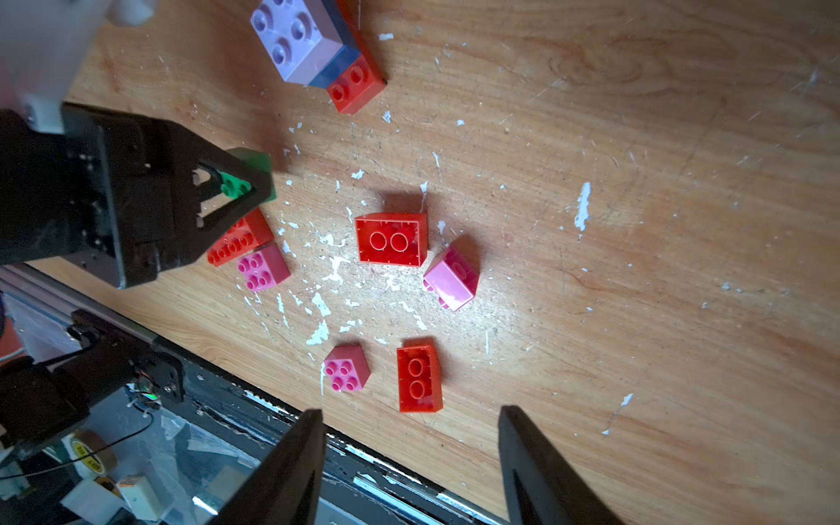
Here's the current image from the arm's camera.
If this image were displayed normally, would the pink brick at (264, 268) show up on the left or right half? Left
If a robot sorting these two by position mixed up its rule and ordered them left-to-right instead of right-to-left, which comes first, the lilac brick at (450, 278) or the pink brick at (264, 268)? The pink brick
